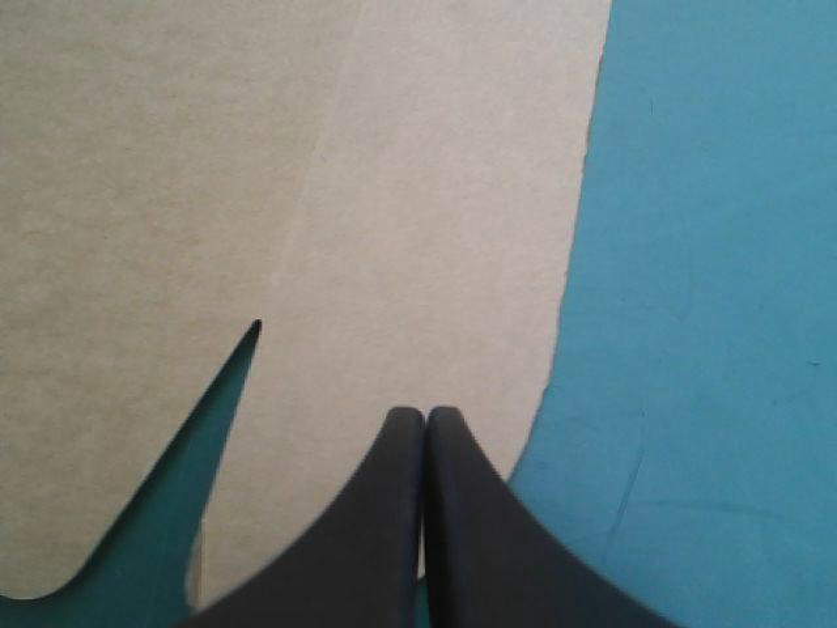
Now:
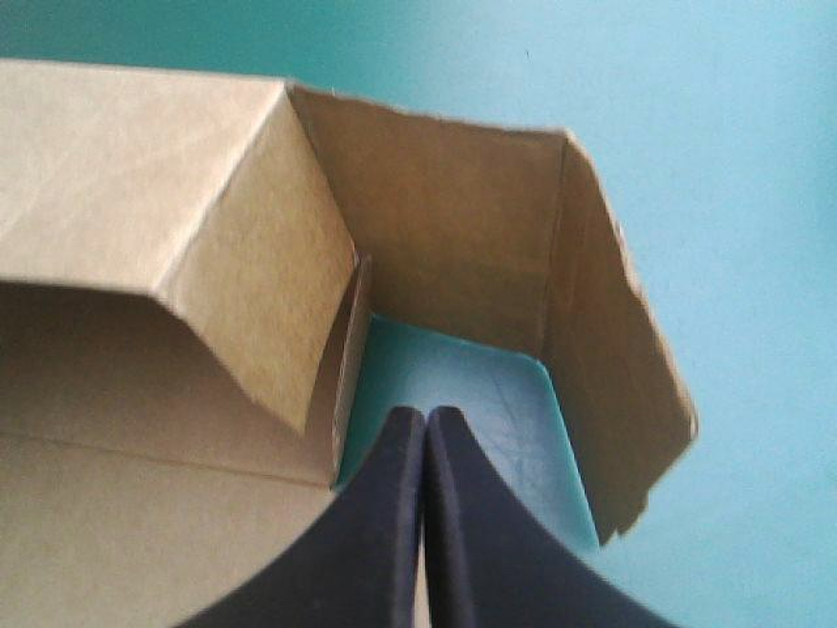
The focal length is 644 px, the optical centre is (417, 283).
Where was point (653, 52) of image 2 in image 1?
out of view
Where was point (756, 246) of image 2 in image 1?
out of view
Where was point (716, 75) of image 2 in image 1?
out of view
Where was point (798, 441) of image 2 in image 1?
out of view
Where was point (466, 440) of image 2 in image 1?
on the gripper
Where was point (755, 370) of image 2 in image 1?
out of view
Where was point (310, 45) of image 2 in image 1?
out of view
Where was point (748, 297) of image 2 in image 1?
out of view
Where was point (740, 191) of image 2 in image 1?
out of view
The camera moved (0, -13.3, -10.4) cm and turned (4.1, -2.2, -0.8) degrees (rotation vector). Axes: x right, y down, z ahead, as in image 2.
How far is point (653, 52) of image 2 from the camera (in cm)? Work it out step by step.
In image 1: out of view, so can't triangulate
Depth ≈ 44.5 cm
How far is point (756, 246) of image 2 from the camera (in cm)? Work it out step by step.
In image 1: out of view, so can't triangulate
Depth ≈ 38.2 cm
